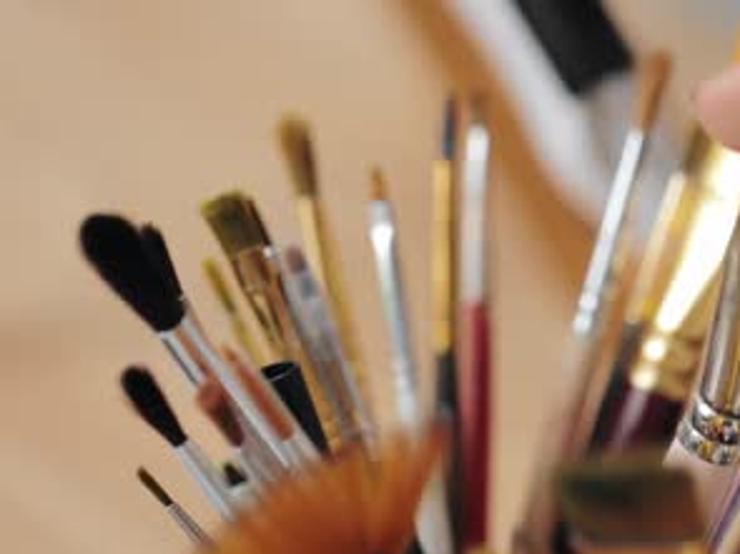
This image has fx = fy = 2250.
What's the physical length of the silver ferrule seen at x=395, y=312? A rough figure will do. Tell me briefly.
I'd put the silver ferrule seen at x=395, y=312 at 42 mm.
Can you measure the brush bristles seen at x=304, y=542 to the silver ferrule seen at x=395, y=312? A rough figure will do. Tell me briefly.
Somewhere around 79 mm.
